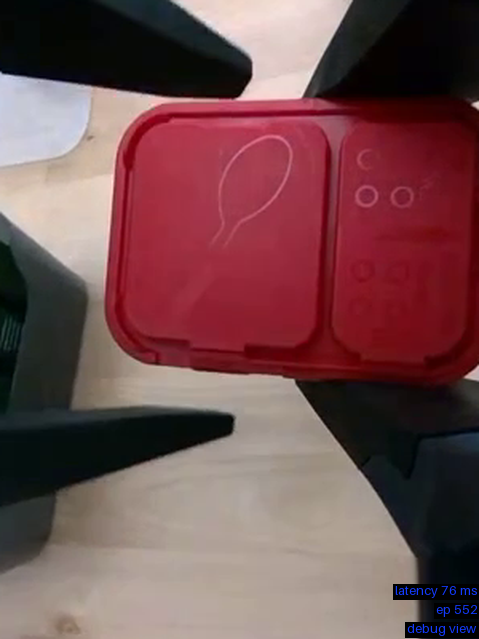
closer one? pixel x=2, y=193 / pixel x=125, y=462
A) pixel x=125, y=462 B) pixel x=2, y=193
A
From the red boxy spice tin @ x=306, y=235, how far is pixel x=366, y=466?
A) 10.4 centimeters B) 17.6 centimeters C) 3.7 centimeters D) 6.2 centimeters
C
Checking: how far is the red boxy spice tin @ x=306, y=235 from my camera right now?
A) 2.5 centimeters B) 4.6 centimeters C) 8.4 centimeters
C
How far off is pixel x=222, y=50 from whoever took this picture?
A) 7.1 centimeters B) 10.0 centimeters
B
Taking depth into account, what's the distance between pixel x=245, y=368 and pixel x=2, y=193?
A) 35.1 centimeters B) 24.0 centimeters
A
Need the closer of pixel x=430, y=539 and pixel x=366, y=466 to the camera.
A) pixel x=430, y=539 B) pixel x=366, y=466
A
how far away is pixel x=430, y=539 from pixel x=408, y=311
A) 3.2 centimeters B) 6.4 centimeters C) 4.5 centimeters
C
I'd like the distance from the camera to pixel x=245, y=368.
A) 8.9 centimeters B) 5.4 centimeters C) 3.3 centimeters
A
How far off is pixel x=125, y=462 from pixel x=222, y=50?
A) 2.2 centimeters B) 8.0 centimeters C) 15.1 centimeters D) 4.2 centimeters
B
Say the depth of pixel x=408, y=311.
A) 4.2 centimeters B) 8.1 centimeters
B
